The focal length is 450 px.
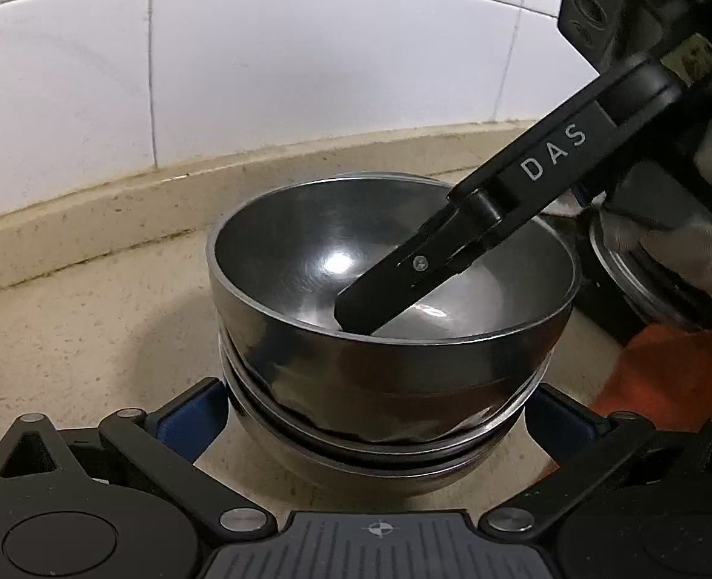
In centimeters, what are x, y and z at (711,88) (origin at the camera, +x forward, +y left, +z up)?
(10.1, -11.3, 6.4)

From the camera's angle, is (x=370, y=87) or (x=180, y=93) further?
(x=370, y=87)

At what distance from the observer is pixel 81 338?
0.208 meters

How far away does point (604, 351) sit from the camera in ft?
0.802

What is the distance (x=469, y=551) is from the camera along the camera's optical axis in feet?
0.176

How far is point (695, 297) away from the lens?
0.841 feet

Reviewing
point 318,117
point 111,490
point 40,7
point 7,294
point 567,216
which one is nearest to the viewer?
point 111,490

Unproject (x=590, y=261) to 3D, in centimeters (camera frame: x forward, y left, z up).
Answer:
(30.8, -17.6, 2.1)

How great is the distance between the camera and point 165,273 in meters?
0.257

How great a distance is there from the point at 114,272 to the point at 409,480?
222mm

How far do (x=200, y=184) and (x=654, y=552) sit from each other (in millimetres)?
291

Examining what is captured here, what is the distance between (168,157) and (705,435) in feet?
0.983

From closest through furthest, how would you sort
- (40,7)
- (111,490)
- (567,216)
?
(111,490), (40,7), (567,216)

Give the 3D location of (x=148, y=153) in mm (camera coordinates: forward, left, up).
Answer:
(257, 132, 85)

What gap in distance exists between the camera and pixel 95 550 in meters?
0.048

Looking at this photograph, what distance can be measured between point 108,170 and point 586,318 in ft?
1.043

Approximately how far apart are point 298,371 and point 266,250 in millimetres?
67

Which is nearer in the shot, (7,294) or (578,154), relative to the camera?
(578,154)

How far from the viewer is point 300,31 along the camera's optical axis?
0.263 metres

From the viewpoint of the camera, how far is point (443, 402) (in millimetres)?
100

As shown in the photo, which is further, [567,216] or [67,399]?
[567,216]

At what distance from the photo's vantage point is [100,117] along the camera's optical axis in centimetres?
22.4

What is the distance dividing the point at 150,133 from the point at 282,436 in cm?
22.0
